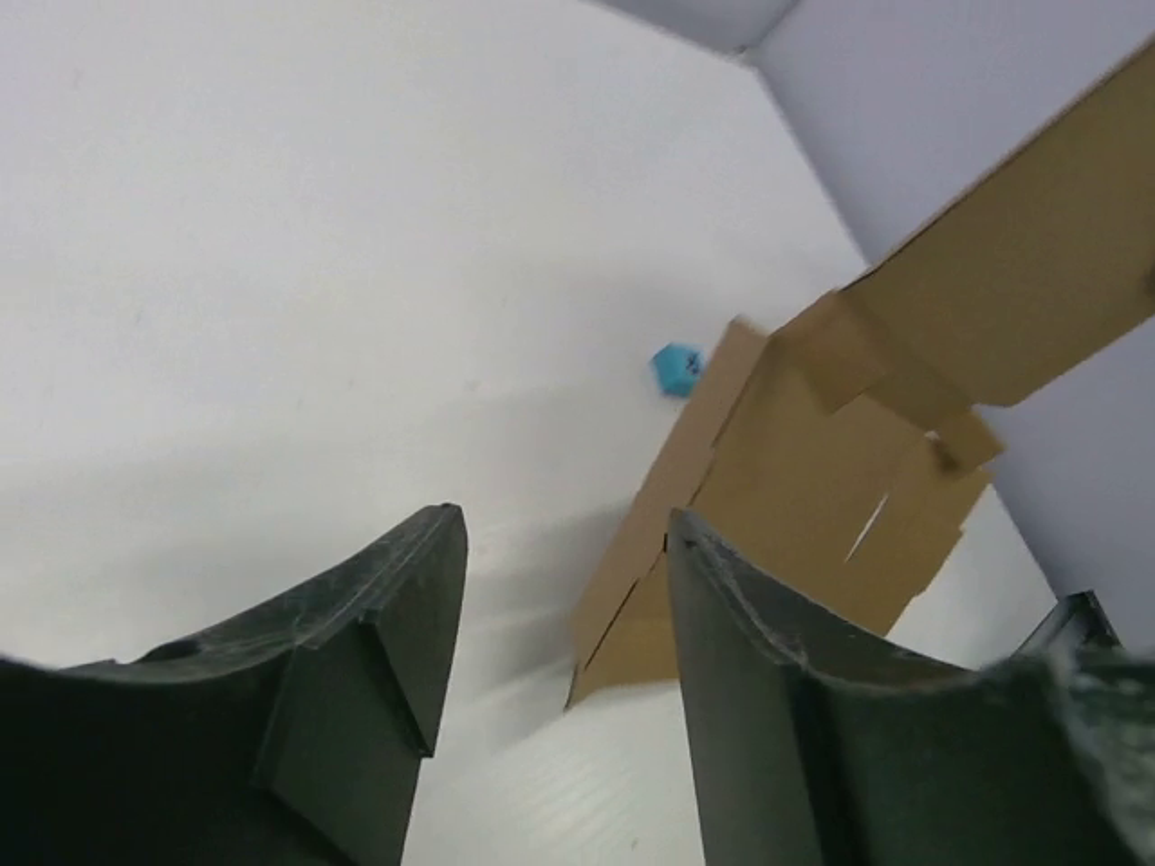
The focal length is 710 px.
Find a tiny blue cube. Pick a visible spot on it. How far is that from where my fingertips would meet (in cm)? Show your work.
Where the fingertips would meet: pixel (563, 516), depth ≈ 15.0 cm
Tiny blue cube: pixel (677, 370), depth ≈ 45.9 cm
Ahead = object depth − fingertip depth = 45.9 − 15.0 = 30.9 cm
Right of the fingertips ≈ 6.4 cm
Down from the fingertips ≈ -6.1 cm
Distance = √(ahead² + right² + down²) = √(30.9² + 6.4² + (-6.1)²) = 32.1 cm
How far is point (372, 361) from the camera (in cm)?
34.4
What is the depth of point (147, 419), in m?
0.270
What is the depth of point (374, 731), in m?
0.089
